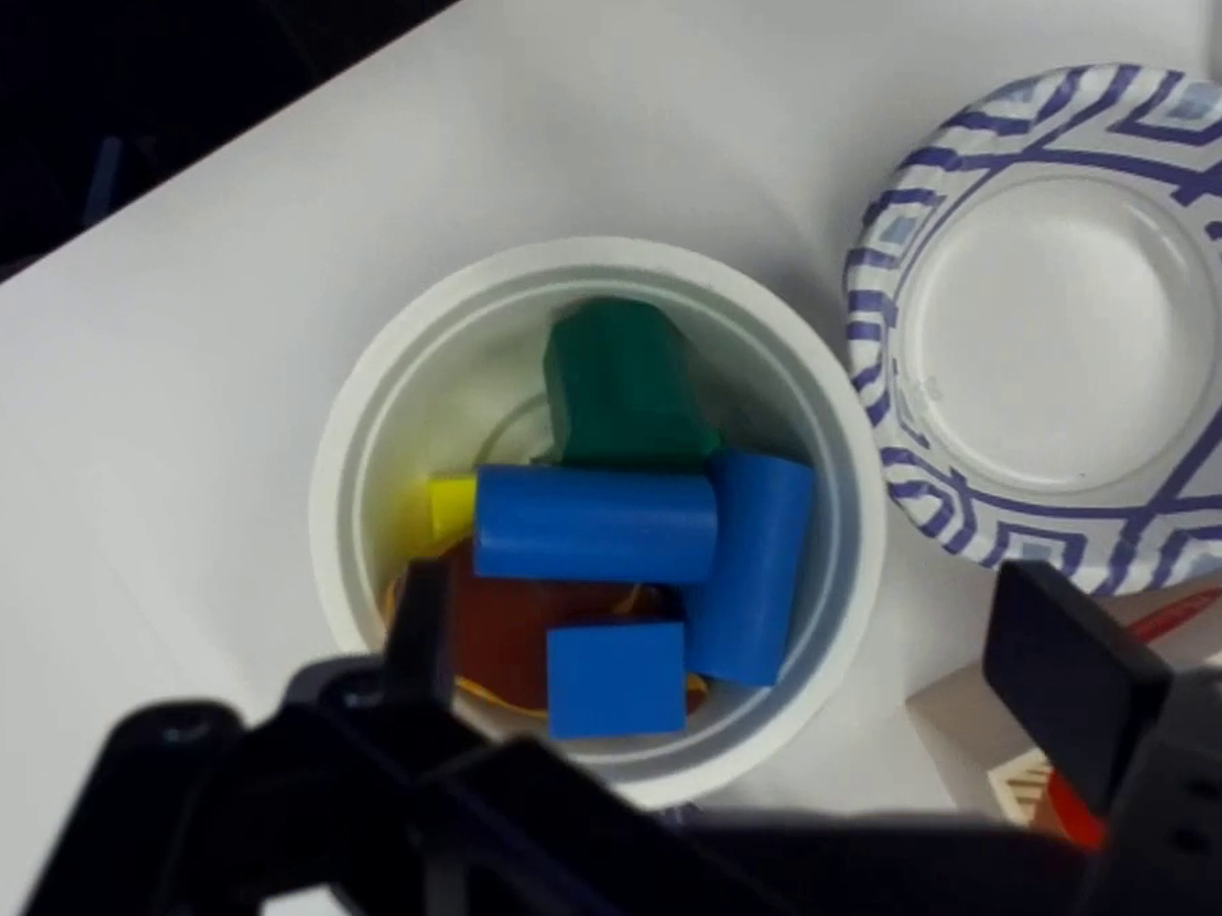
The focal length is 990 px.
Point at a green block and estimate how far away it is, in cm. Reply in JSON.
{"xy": [621, 384], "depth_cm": 27.0}
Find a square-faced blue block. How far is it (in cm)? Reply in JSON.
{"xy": [615, 678], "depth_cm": 27.3}
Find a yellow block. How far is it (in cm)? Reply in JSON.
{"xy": [449, 506], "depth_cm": 29.5}
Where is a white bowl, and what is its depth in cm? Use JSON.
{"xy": [470, 388], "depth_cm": 29.5}
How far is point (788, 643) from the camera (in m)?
0.288
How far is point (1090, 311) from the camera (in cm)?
31.8
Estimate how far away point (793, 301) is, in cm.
32.2
